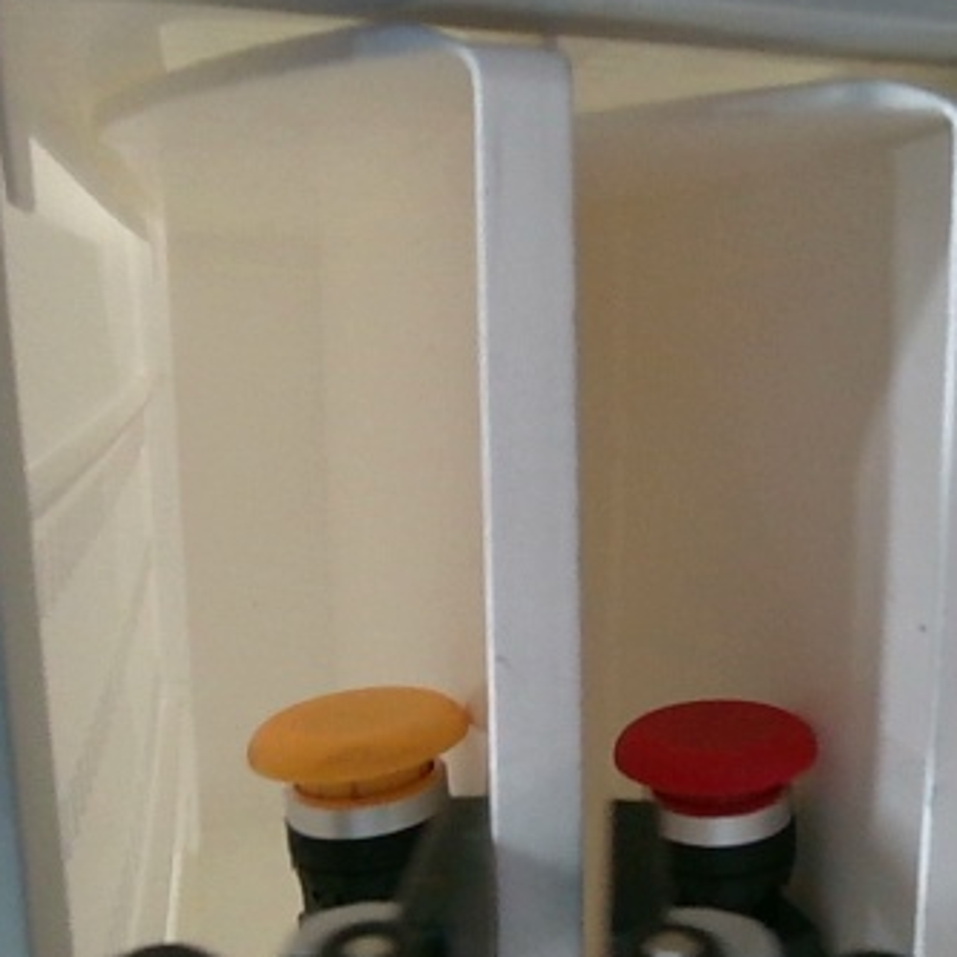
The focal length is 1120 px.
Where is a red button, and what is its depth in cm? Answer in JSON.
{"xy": [708, 757], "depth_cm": 21.2}
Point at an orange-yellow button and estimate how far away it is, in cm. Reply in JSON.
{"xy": [357, 745], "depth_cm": 18.9}
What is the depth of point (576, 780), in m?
0.141
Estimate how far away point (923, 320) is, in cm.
16.1
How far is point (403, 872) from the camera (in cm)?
18.8
